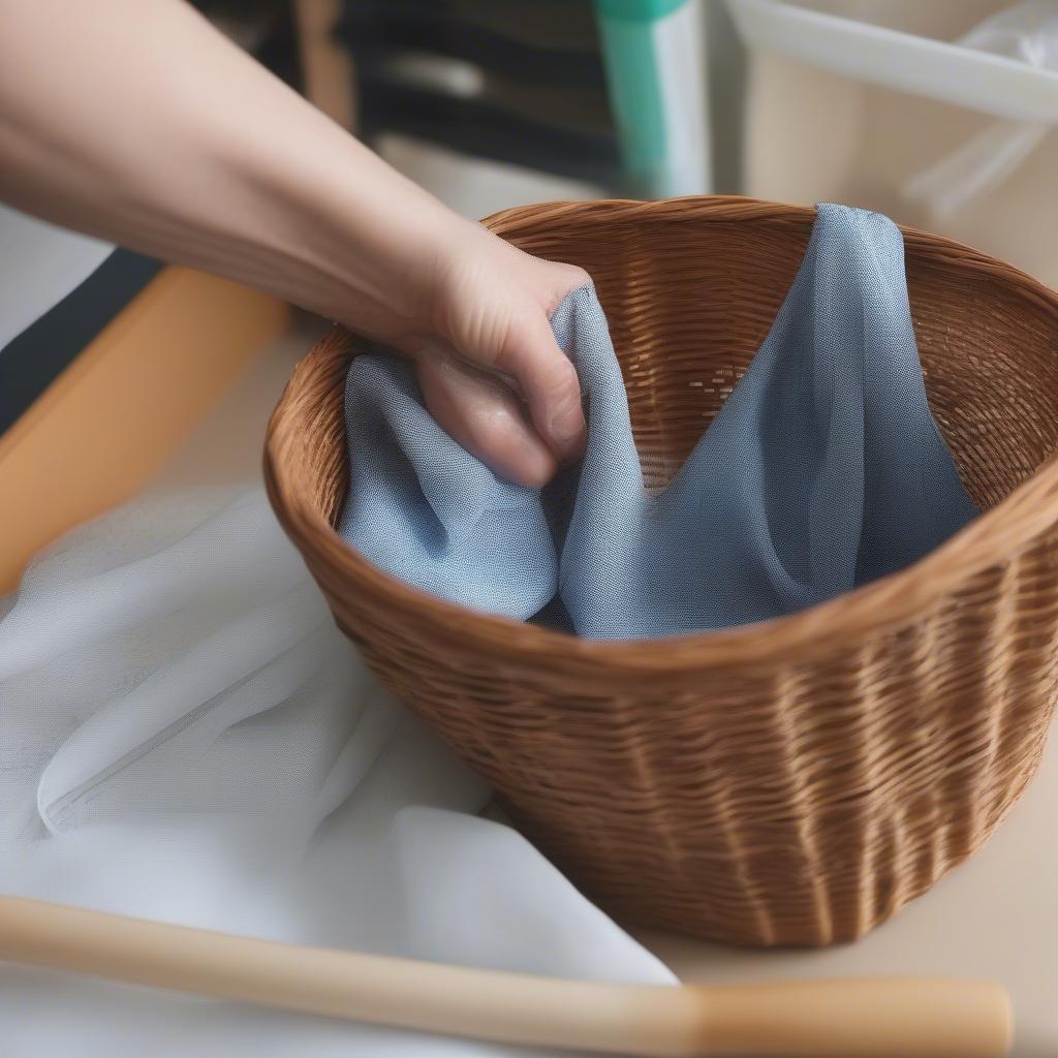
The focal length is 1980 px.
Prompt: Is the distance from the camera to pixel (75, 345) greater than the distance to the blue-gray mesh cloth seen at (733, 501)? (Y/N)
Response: Y

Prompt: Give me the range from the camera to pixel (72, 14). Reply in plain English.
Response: The camera is separated from pixel (72, 14) by 60.0 cm.

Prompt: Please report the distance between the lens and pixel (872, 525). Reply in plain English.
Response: Along the camera's viewing axis, pixel (872, 525) is 72.2 cm out.

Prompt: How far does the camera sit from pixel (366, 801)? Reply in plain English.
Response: Pixel (366, 801) lies at roughly 69.2 cm from the camera.

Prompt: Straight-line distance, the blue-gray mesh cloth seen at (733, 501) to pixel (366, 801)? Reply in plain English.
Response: The direct distance between the blue-gray mesh cloth seen at (733, 501) and pixel (366, 801) works out to 17.1 cm.

